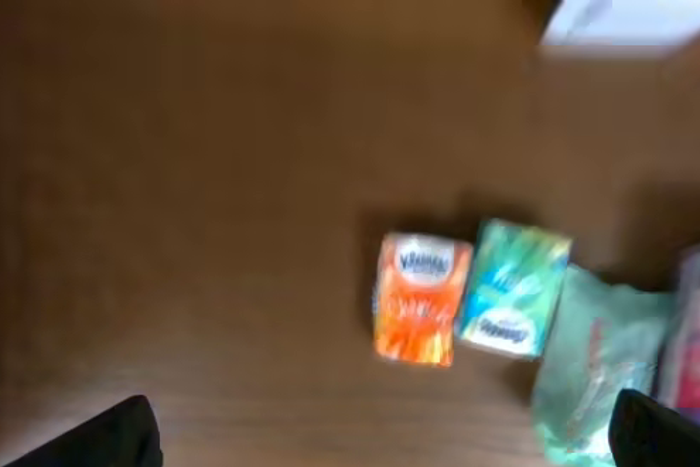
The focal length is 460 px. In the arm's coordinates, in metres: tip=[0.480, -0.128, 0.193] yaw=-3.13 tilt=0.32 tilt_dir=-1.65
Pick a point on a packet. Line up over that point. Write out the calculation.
Packet: at (424, 261)
Where the gripper would land: (377, 270)
Offset right in the image ≈ 0.028 m
Offset up in the image ≈ 0.007 m
Image right, in the arm's axes = (cos(yaw), sin(yaw)) = (cos(-3.13), sin(-3.13)) = (-1.000, -0.012)
Image up, in the arm's axes = (-sin(yaw), cos(yaw)) = (0.012, -1.000)
Move = offset right × image right + offset up × image up = 0.028 × (-1.000, -0.012) + 0.007 × (0.012, -1.000) = (-0.028, -0.007) m
Target = tip + move = (0.480, -0.128) + (-0.028, -0.007) = (0.452, -0.135) m
Length of the move = √((-0.028)² + (-0.007)²) = 0.029 m
Already lined up (within 0.02 m)? 0.029 ≥ 0.02, so no
